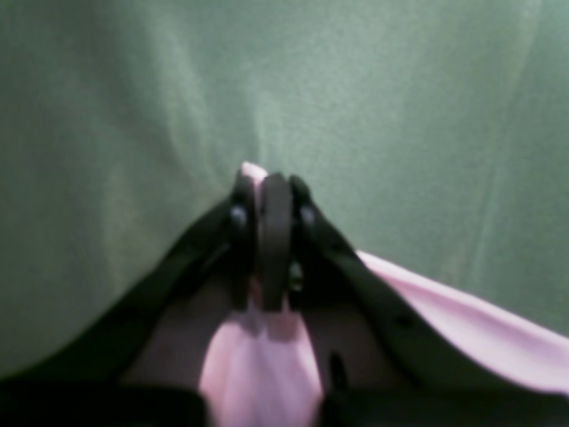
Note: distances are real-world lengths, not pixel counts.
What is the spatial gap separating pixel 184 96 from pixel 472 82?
11.2 cm

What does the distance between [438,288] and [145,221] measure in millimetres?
107

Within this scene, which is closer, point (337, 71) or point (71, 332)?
point (71, 332)

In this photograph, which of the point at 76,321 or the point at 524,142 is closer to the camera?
the point at 76,321

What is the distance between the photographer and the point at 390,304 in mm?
68

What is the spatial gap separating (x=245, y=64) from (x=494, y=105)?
0.099 metres

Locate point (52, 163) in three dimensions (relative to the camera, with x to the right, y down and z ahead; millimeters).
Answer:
(-77, -17, 101)

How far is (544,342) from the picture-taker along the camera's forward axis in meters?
0.124

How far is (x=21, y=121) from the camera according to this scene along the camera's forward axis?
0.332 feet

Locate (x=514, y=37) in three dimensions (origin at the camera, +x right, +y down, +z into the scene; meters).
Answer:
(0.095, -0.073, 0.139)

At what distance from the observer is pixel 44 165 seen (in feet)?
0.331

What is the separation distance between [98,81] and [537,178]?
168 millimetres

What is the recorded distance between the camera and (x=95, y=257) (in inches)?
3.95

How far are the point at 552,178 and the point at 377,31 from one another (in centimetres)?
9.0

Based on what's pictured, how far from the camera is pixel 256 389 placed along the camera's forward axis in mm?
106

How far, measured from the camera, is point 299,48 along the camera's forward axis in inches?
4.90

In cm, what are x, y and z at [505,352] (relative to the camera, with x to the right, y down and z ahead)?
(8.1, 5.1, 12.2)

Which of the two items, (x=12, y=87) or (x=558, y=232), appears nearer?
(x=12, y=87)

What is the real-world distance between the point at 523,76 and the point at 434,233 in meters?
0.077

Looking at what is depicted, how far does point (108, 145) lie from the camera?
0.346 ft

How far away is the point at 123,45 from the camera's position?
0.363ft
